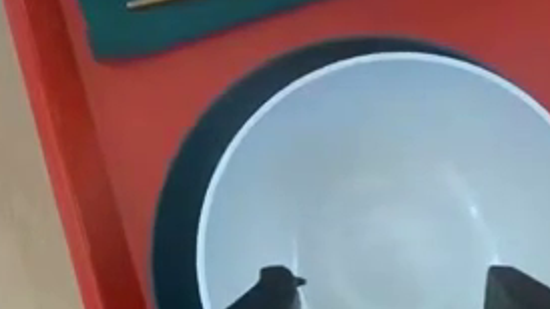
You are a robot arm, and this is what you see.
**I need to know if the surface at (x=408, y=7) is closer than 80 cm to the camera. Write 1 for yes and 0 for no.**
1

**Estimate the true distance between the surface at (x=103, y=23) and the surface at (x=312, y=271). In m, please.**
The distance is about 0.172 m.

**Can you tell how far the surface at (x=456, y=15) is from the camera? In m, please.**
I'd say 0.337 m.

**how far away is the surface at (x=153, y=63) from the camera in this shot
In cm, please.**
The camera is 35.0 cm from the surface at (x=153, y=63).

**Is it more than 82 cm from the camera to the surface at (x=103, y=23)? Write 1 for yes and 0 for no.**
0

